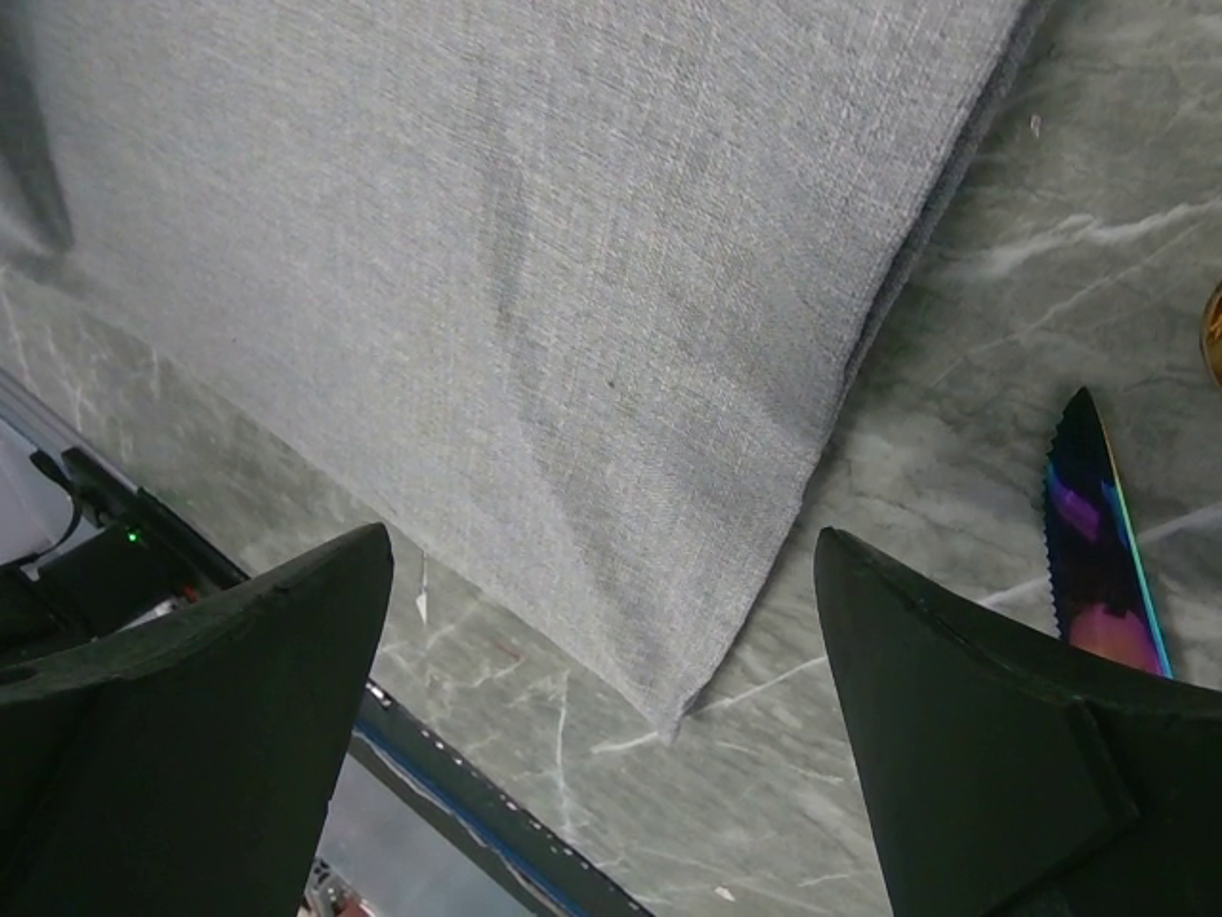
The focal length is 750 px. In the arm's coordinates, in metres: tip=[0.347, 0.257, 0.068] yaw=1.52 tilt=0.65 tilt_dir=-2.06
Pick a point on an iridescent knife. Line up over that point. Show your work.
Iridescent knife: pixel (1100, 593)
Spot straight below the gripper: (728, 426)
Offset right in the picture ≈ 0.086 m
Offset up in the picture ≈ -0.009 m
Picture right, in the arm's axes = (cos(yaw), sin(yaw)) = (cos(1.52), sin(1.52)) = (0.051, 0.999)
Picture up, in the arm's axes = (-sin(yaw), cos(yaw)) = (-0.999, 0.051)
Move = offset right × picture right + offset up × picture up = 0.086 × (0.051, 0.999) + (-0.009) × (-0.999, 0.051) = (0.013, 0.085) m
Target = tip + move = (0.347, 0.257) + (0.013, 0.085) = (0.360, 0.342) m
Length of the move = √(0.013² + 0.085²) = 0.086 m
Lined up before the move (within 0.02 m)? 0.086 ≥ 0.02, so no
